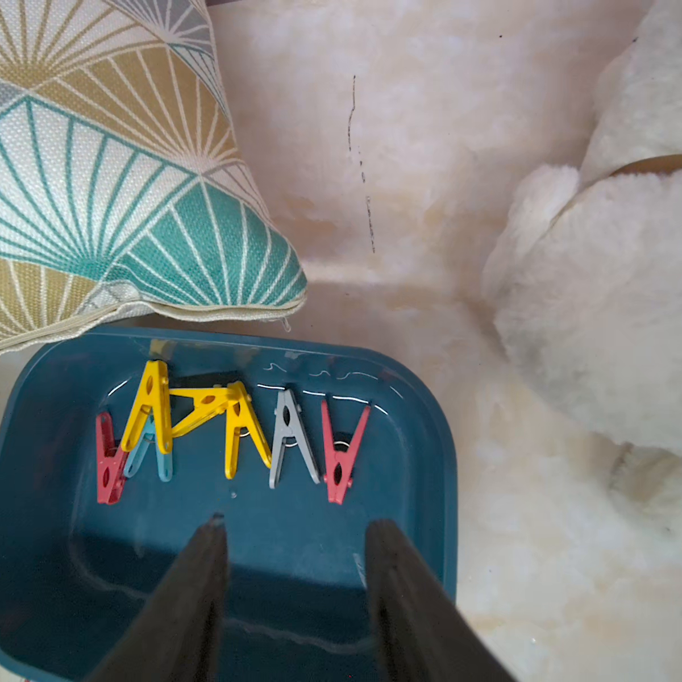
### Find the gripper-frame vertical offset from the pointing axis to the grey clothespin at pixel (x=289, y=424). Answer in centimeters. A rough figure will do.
The up/down move of the end effector in its own frame that lines it up with the grey clothespin at pixel (x=289, y=424) is 7 cm down.

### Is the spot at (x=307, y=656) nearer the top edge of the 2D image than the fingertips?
No.

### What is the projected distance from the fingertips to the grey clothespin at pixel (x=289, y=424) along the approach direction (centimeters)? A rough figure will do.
To be level with the grey clothespin at pixel (x=289, y=424), the gripper must still advance 13 cm.

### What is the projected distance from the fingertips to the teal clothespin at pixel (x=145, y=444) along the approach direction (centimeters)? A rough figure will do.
To be level with the teal clothespin at pixel (x=145, y=444), the gripper must still advance 14 cm.

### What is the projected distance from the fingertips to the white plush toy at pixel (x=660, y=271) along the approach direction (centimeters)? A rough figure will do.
To be level with the white plush toy at pixel (x=660, y=271), the gripper must still advance 8 cm.

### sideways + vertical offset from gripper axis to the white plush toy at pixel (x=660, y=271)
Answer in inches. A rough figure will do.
Aligning the claw with the white plush toy at pixel (x=660, y=271) in the gripper's own frame takes 5 in to the right and 2 in up.

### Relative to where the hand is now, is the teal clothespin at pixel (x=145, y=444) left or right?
From the hand's current position, the teal clothespin at pixel (x=145, y=444) is to the left.

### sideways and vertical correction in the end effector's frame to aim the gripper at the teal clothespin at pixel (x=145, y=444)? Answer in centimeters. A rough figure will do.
The alignment correction needed for the teal clothespin at pixel (x=145, y=444) in the tool frame is 10 cm to the left and 9 cm down.

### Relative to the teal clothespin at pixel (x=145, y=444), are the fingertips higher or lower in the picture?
In the picture, the fingertips appear lower than the teal clothespin at pixel (x=145, y=444).

